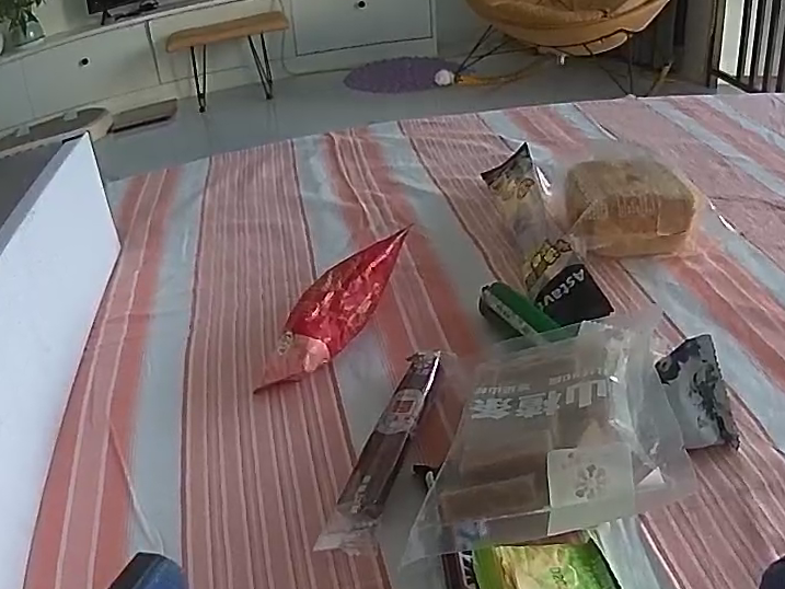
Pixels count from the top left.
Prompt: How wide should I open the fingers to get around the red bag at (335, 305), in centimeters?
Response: 3.4 cm.

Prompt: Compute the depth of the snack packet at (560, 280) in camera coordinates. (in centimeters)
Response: 35.5 cm.

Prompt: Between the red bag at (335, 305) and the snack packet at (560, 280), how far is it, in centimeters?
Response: 11.8 cm.

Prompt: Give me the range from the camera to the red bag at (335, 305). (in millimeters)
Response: 333 mm.

